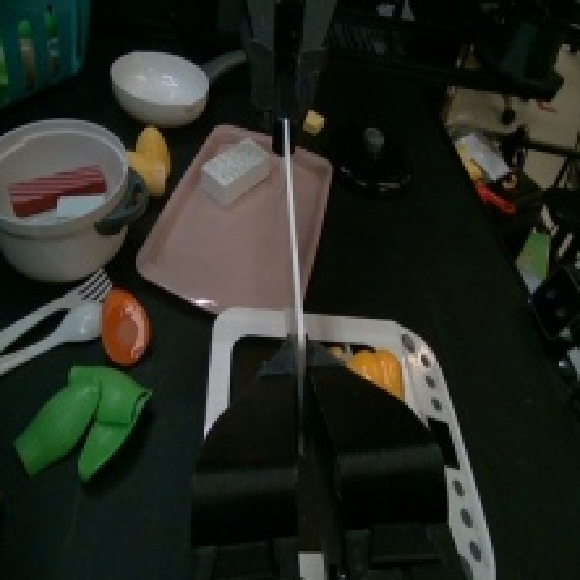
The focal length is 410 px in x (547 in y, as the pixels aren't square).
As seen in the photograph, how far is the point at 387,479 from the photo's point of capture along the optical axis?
0.071 m

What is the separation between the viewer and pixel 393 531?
0.071 meters

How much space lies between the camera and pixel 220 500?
2.77 inches

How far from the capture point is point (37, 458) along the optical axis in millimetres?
234

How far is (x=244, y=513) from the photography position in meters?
0.070

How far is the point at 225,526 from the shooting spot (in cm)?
7.0

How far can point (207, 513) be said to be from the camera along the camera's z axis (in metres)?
0.070
